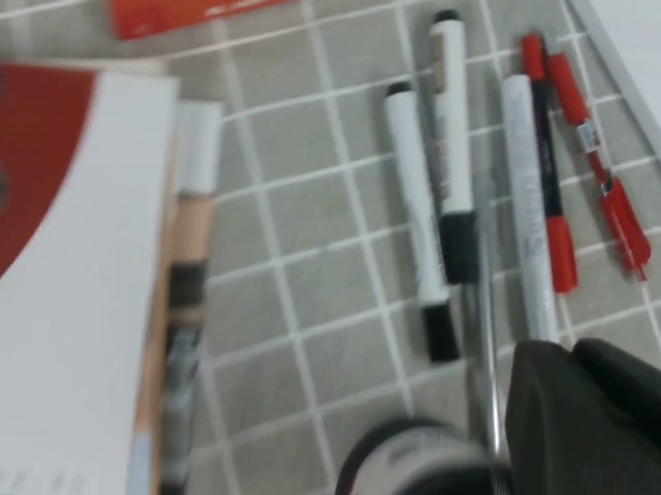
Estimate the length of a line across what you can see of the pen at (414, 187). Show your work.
Real span ~ 14.9 cm
Opposite edges: (397, 84), (444, 361)
Apparent span = sqrt((444 - 397)**2 + (361 - 84)**2) = 281 px
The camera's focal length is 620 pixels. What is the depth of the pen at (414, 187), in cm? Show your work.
Depth = focal length * real span / apparent span = 620 * 14.9 / 281 = 32.9 cm
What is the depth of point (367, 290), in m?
0.327
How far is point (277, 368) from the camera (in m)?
0.317
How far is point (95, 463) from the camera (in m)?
0.284
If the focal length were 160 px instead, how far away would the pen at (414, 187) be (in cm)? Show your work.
Depth = focal length * real span / apparent span = 160 * 14.9 / 281 = 8.5 cm
